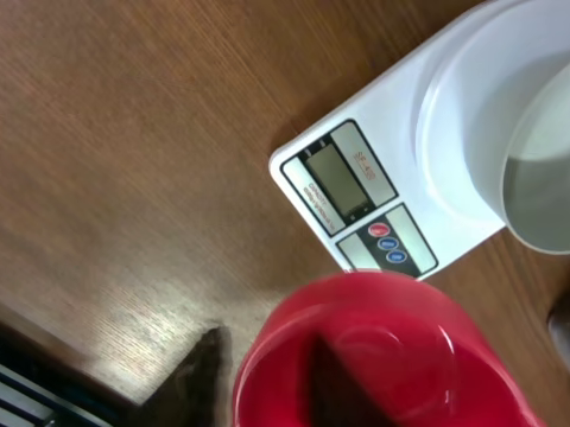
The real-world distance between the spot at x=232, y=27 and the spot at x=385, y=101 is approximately 10.1 cm.
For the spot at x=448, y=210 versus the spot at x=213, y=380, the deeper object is the spot at x=448, y=210.
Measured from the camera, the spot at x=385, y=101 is 23.8 cm away.
